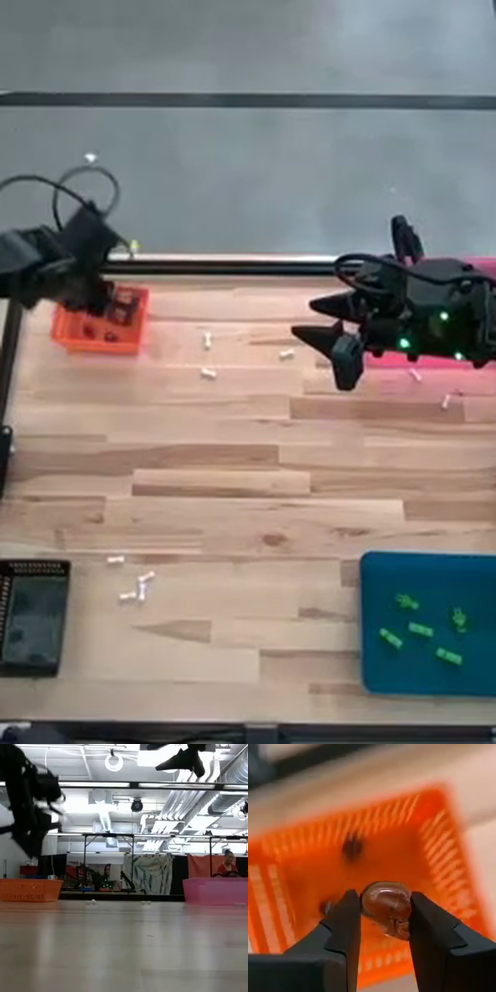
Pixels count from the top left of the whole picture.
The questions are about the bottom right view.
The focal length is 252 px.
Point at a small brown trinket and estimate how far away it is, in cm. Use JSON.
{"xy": [386, 904], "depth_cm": 9.9}
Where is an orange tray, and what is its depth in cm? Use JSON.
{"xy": [296, 871], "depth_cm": 21.7}
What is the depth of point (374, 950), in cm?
20.2
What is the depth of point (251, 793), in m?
0.214
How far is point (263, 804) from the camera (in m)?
0.223
